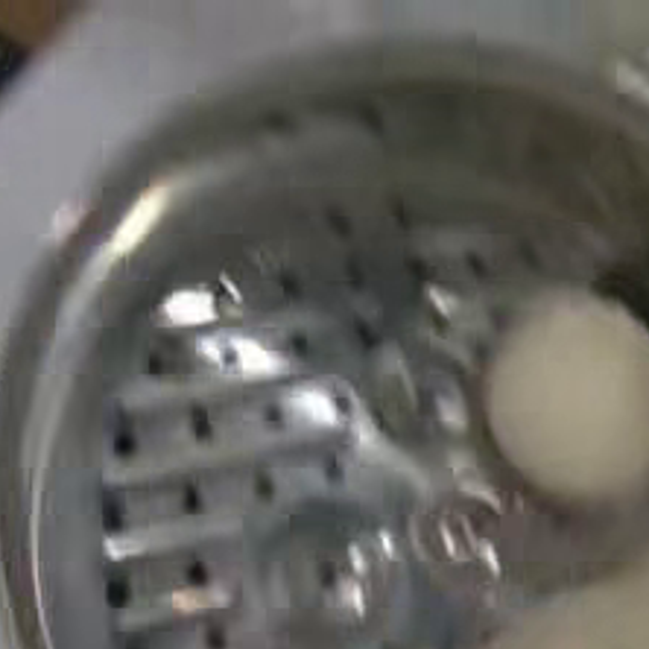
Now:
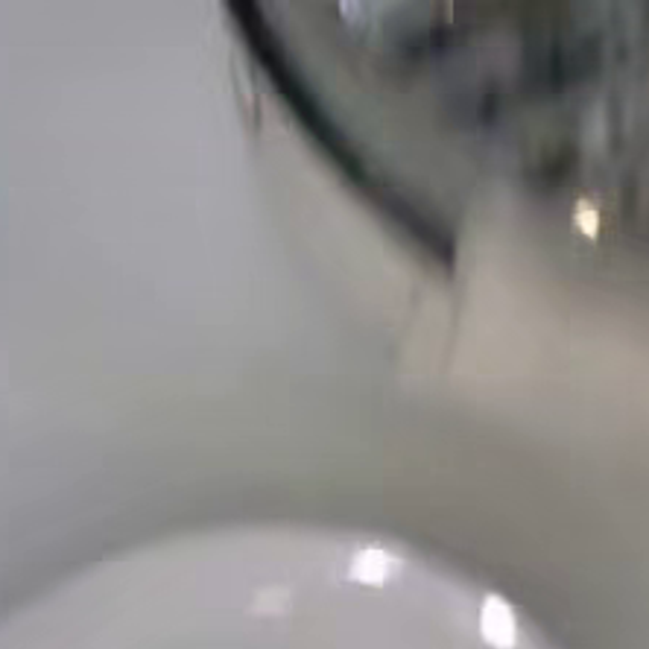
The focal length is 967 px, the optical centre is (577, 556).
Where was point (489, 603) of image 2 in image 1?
out of view
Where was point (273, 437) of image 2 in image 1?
out of view
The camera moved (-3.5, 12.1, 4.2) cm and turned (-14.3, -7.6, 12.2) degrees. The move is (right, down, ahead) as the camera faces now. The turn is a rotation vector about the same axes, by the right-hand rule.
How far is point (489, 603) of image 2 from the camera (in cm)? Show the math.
Same point in image 1: out of view, so can't triangulate
Depth by eye ≈ 41.6 cm
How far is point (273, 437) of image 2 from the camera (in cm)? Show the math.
Same point in image 1: out of view, so can't triangulate
Depth by eye ≈ 41.6 cm
